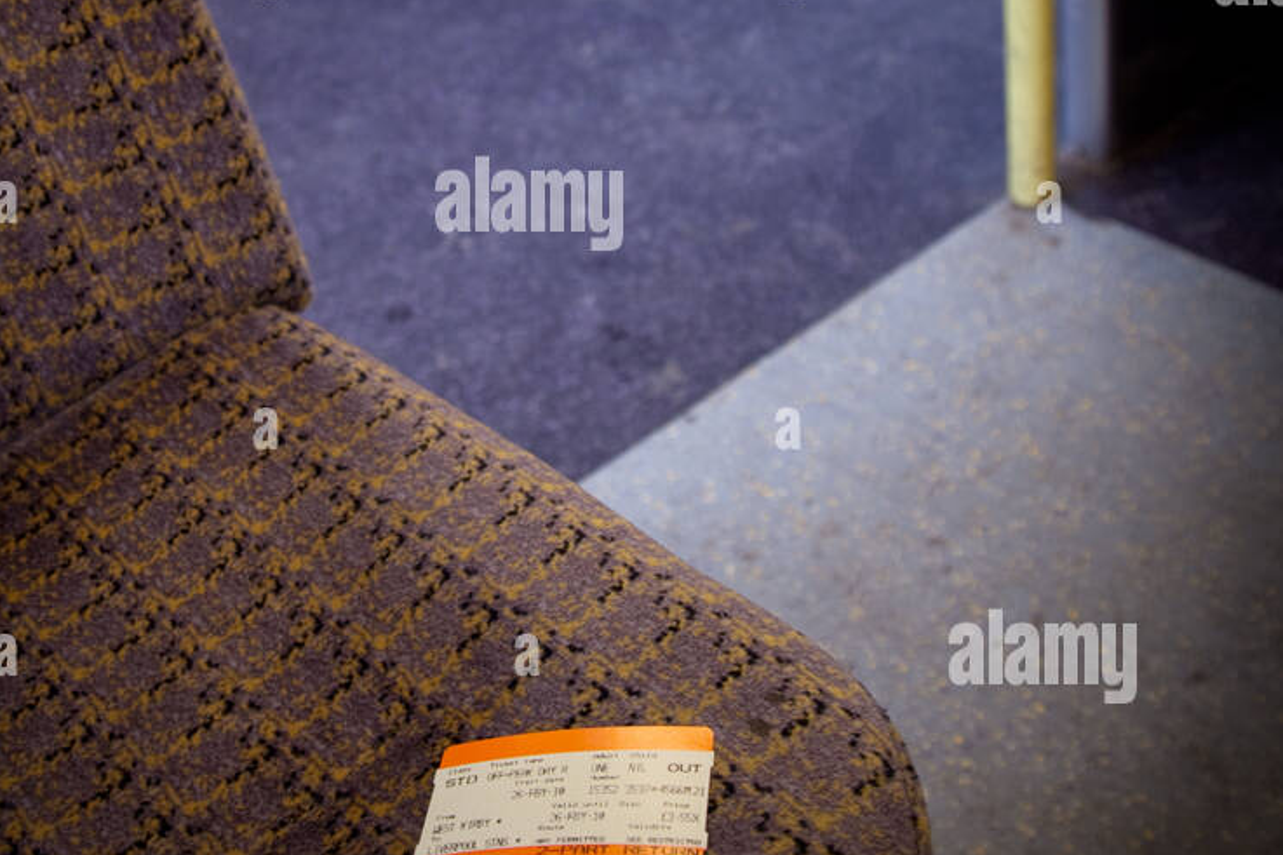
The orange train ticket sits 77.1 centimetres from the camera.
